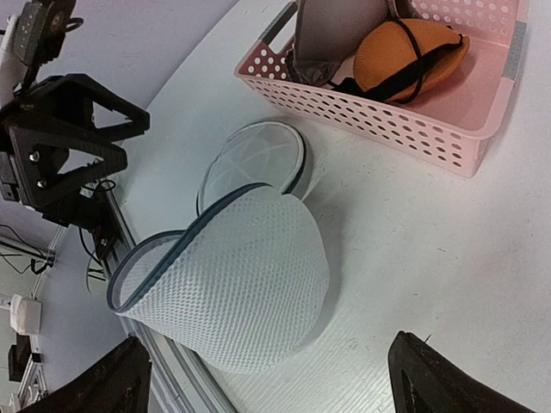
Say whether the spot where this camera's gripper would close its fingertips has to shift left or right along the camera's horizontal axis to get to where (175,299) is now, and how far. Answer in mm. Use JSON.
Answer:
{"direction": "left", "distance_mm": 66}

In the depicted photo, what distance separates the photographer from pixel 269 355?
0.219 metres

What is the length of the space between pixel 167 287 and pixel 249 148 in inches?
8.23

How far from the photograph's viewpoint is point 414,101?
276 millimetres

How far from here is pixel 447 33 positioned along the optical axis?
0.220 m

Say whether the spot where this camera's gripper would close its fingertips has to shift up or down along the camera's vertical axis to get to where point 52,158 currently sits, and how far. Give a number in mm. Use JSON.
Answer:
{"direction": "up", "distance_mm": 84}

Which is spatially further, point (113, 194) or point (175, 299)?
point (113, 194)

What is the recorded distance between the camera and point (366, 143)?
29.7 centimetres

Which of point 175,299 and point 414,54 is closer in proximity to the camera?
point 175,299

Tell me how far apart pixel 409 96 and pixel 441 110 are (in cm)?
4.4

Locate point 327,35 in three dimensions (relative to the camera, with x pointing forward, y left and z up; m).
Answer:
(0.294, -0.066, 0.195)

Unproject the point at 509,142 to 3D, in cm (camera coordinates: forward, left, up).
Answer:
(21.0, -22.5, 6.1)

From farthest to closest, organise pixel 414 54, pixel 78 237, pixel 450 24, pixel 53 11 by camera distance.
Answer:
pixel 78 237 → pixel 450 24 → pixel 414 54 → pixel 53 11

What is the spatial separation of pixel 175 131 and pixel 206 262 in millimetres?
402

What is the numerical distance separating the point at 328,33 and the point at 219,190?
0.224m

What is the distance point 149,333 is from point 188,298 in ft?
0.722

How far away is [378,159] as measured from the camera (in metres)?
0.283

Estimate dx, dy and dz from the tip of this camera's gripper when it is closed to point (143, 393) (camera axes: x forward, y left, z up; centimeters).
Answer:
(-0.5, 4.8, -1.8)

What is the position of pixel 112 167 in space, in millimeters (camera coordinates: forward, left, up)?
(172, 101, 26)

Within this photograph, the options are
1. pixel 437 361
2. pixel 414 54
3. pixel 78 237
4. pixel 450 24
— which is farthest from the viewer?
pixel 78 237

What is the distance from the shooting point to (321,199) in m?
0.304

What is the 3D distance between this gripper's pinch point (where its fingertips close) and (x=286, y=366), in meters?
0.191

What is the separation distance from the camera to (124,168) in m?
0.175

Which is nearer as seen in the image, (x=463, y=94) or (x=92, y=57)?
(x=463, y=94)

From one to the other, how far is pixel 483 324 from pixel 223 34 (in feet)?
2.262

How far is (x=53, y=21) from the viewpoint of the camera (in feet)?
0.412

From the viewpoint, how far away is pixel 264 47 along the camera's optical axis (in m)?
0.338
